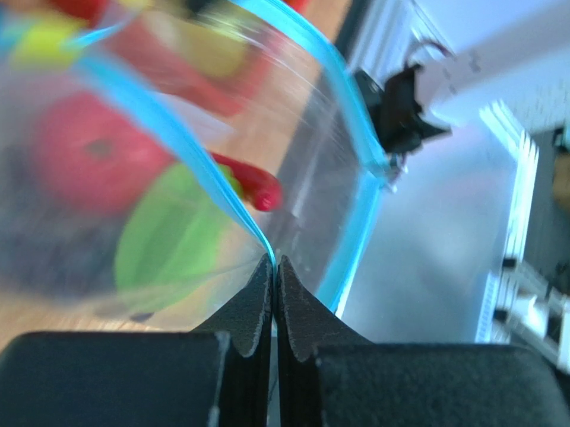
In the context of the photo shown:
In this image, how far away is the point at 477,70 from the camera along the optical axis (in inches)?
13.84

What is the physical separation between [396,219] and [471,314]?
0.858 feet

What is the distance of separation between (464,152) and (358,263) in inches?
13.95

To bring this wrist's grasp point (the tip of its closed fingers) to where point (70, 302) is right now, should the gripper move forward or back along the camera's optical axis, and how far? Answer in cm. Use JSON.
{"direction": "forward", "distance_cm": 18.0}

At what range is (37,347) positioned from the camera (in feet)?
0.106

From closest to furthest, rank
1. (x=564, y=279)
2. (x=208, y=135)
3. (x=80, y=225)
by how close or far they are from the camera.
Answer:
1. (x=80, y=225)
2. (x=208, y=135)
3. (x=564, y=279)

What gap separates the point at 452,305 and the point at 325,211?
329mm

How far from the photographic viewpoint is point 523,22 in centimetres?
31.9

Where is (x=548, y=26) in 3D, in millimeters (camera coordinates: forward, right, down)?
(302, 205, -145)

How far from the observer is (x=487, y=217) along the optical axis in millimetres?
759

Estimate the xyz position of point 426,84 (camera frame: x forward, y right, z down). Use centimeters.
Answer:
(40.4, 14.7, -13.4)

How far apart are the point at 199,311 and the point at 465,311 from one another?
0.507 metres

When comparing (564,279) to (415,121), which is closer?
(415,121)

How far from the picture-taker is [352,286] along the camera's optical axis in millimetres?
530

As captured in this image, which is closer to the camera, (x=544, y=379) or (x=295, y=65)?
(x=544, y=379)

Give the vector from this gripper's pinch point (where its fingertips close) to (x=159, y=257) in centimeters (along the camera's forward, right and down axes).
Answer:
(22.5, -12.0, 2.2)

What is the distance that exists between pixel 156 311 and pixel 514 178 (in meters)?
0.795

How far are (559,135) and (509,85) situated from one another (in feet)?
10.771

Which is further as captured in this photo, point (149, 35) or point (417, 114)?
point (417, 114)

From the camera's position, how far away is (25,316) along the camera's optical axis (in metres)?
0.309

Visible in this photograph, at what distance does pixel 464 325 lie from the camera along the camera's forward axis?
2.231 ft

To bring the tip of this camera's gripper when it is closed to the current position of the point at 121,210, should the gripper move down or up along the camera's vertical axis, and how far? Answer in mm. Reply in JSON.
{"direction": "up", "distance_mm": 23}

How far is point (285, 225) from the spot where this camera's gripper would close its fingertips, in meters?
0.323

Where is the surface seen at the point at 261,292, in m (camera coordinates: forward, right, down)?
(0.107, -0.007, 0.022)

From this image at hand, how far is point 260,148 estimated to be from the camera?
0.462m

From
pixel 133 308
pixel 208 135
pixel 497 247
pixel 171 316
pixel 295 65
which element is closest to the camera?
pixel 133 308

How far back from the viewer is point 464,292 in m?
0.688
